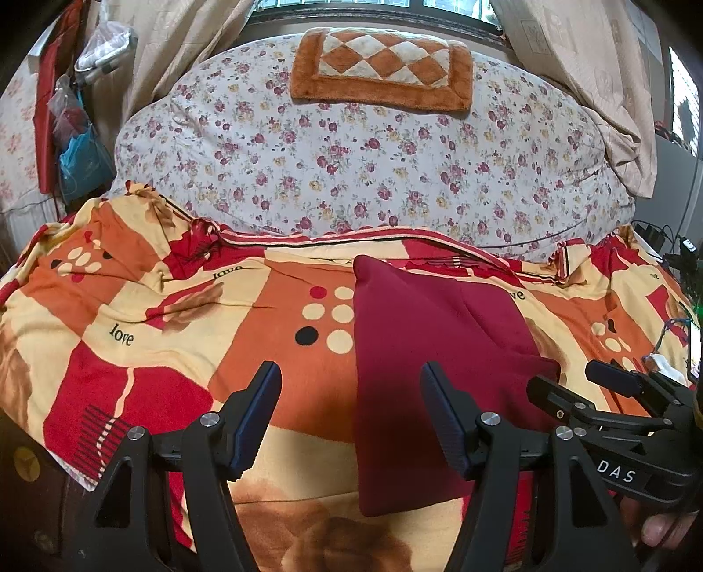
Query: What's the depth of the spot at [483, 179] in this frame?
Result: Close to 50.9 cm.
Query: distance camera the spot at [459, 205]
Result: Maybe 50.7 cm.
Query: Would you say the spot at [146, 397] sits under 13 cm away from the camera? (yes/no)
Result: No.
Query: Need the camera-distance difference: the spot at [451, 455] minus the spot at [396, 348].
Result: -15.7 cm.
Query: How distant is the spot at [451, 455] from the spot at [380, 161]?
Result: ~53.4 cm
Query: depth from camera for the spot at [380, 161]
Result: 49.8 cm, roughly.
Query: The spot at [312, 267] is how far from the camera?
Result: Somewhere near 46.5 cm.
